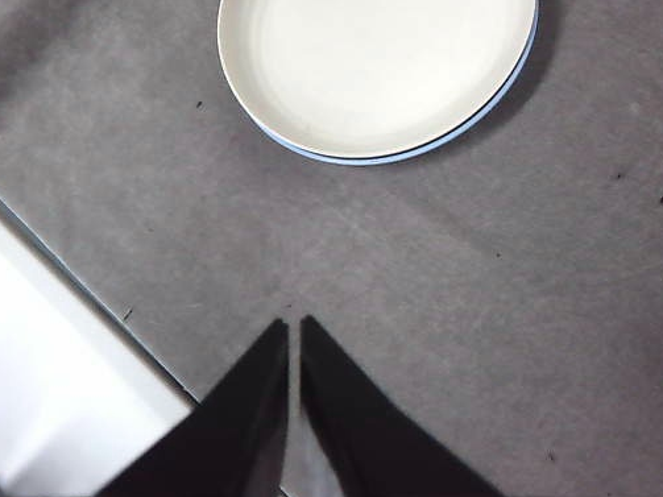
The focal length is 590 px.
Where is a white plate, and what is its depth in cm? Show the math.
Position in the image: (374, 13)
Edges: (218, 23), (537, 23)
Size in the image = 537 − 218 = 319 px
Actual size ≈ 20.9 cm
Distance from the camera = focal length × actual size / size in the image = 590 × 20.9 / 319 = 38.7 cm
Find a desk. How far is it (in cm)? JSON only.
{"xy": [479, 303], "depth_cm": 33.3}
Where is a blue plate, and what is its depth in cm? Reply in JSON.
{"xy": [413, 152], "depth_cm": 35.1}
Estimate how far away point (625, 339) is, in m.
0.305
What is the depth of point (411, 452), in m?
0.074
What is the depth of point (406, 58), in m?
0.387
